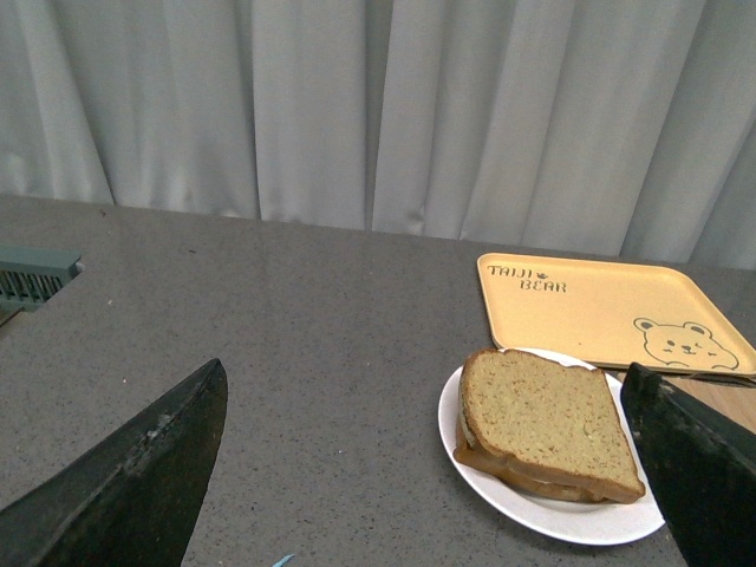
<question>What lateral offset separates the plate at pixel [592, 525] from the gripper's fingertips?
A. 5.9 inches left B. 5.9 inches right</question>
<answer>B. 5.9 inches right</answer>
<question>my fingertips and the top slice at pixel [539, 414], less than 20 inches apart?
A. No B. Yes</question>
<answer>B. Yes</answer>
<question>Suppose you drive the end effector forward by 9 inches. Would you still come up short of the plate at pixel [592, 525]?
A. Yes B. No</question>
<answer>B. No</answer>
